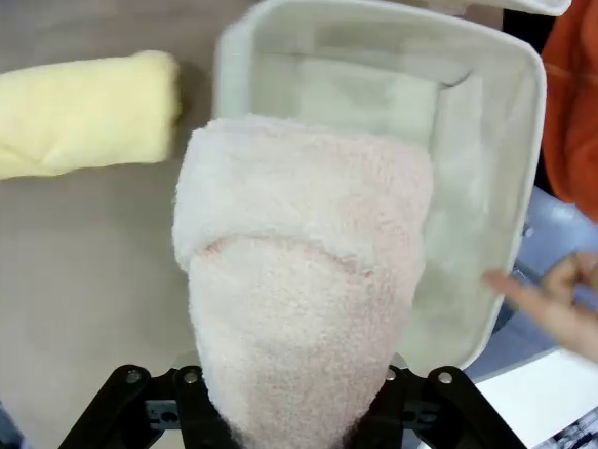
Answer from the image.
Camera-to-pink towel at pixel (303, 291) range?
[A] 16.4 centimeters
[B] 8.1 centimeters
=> B
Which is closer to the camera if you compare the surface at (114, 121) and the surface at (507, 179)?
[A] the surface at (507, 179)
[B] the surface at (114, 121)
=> B
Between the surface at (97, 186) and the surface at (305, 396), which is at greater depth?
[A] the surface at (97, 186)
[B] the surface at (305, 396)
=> A
